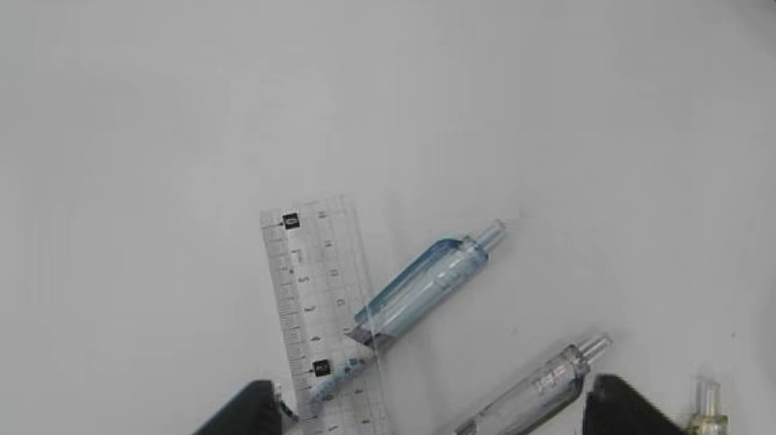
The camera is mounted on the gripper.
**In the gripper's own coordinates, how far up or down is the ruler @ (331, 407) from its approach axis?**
6.5 centimeters down.

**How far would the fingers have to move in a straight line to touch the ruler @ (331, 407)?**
Approximately 11.2 centimeters.

